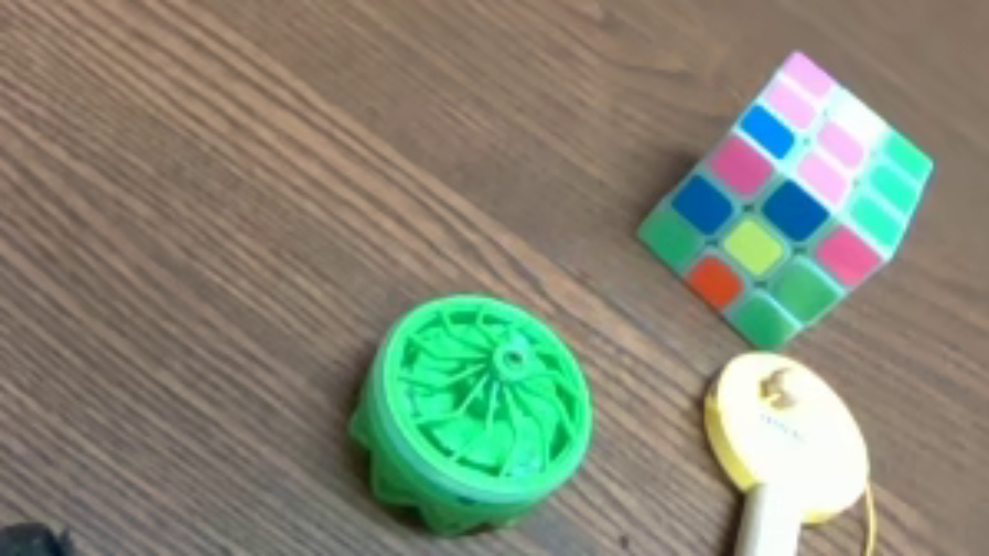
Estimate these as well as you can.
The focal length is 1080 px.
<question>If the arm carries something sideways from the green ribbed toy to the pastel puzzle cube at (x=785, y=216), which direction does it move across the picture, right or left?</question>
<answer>Right</answer>
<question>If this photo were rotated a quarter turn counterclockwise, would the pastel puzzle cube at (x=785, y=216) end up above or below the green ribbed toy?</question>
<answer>Above</answer>
